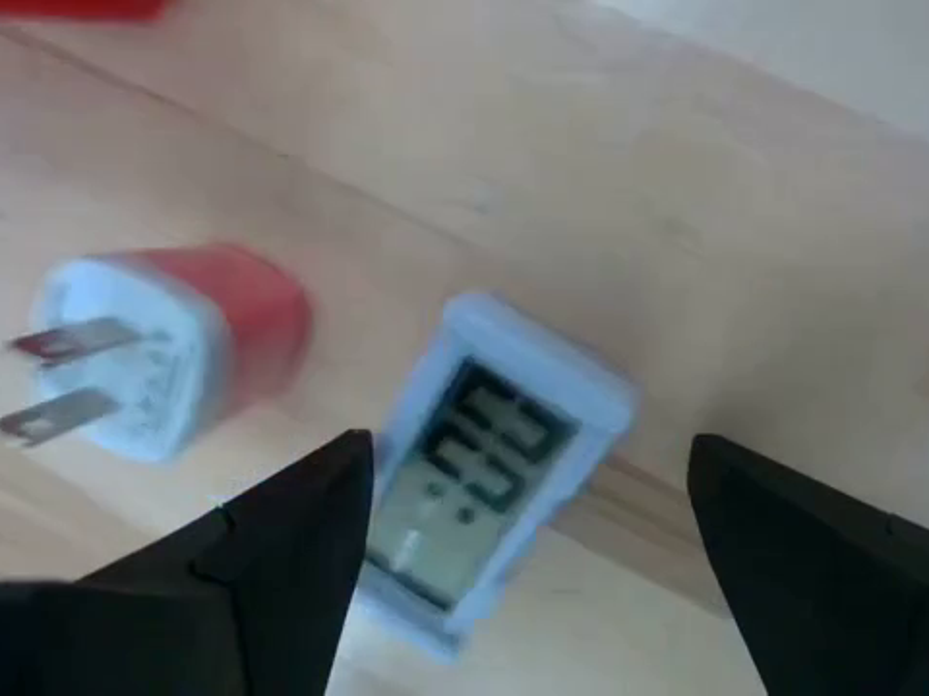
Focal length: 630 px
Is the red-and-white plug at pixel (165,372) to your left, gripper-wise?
yes
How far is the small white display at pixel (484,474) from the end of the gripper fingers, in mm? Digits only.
9
